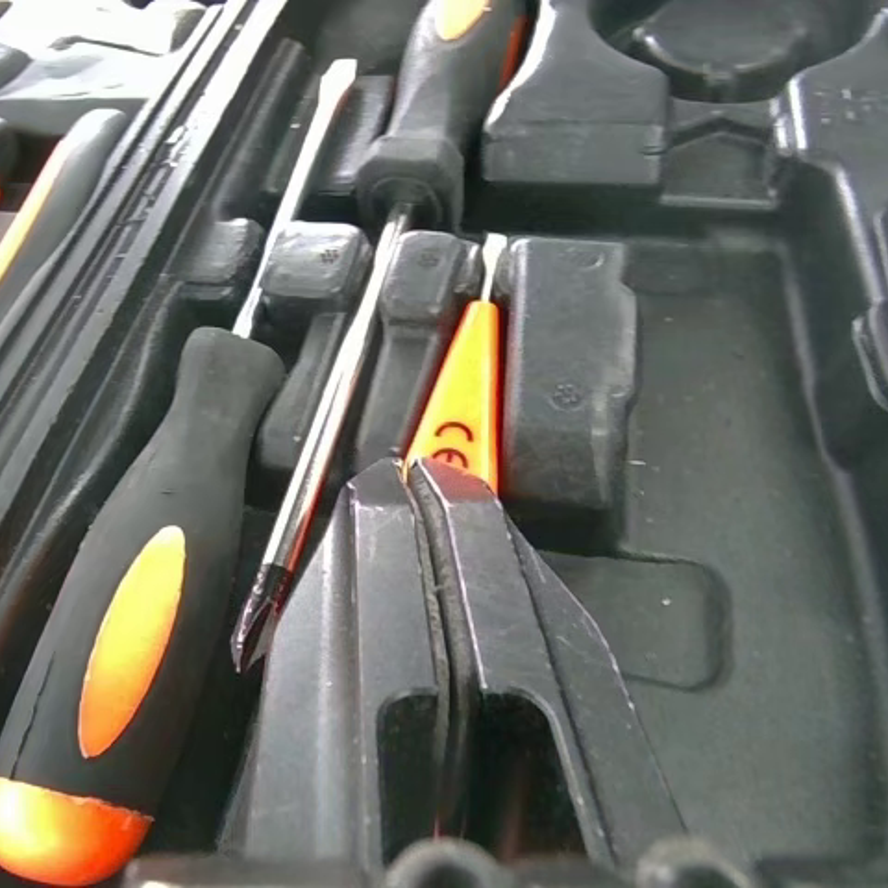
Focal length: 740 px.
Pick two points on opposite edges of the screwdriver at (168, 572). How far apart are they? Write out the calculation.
True size: about 2.4 cm
Opposite edges: (83, 539), (230, 596)
Size in the image = sqrt((230 - 83)^2 + (596 - 539)^2) = 158 px
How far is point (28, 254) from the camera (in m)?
0.14
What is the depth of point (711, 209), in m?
0.14
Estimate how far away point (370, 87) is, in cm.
17.6
